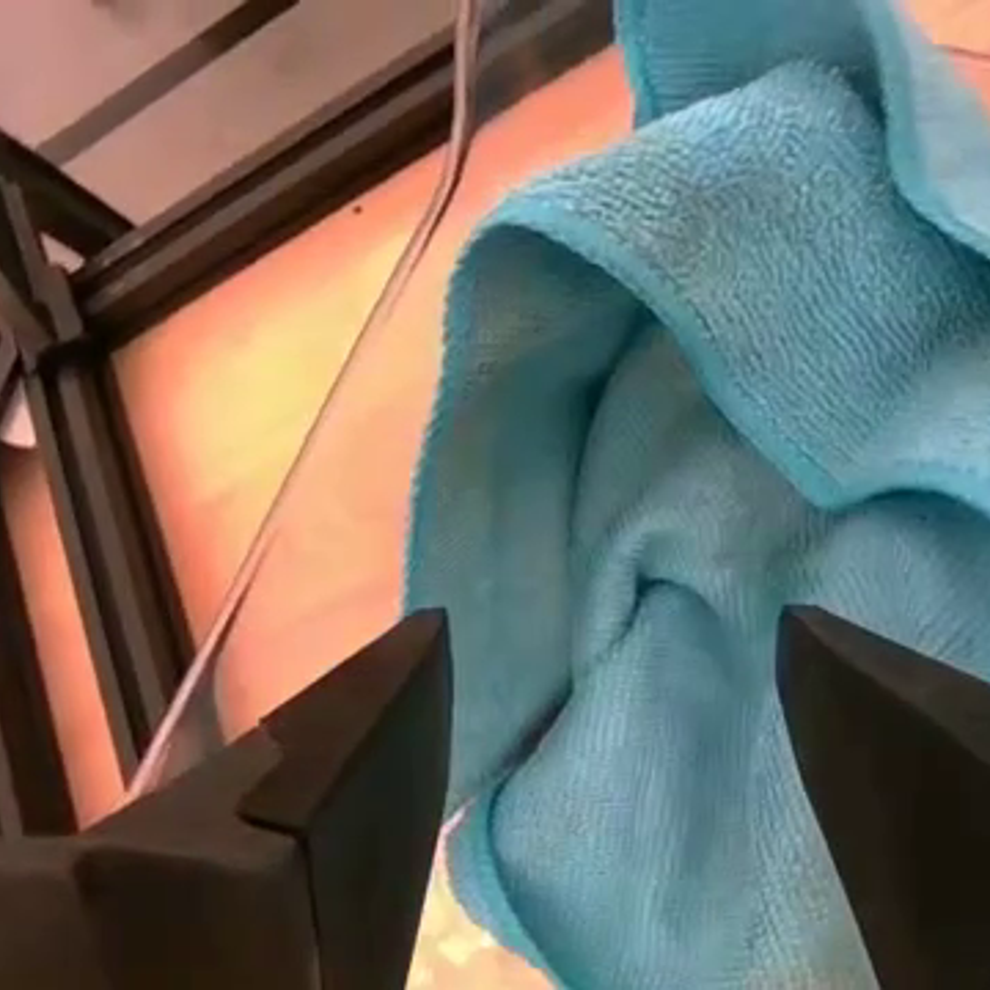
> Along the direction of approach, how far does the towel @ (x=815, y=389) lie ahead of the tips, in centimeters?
5.0 centimeters
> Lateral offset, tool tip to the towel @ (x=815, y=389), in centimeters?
Right: 3.8 centimeters
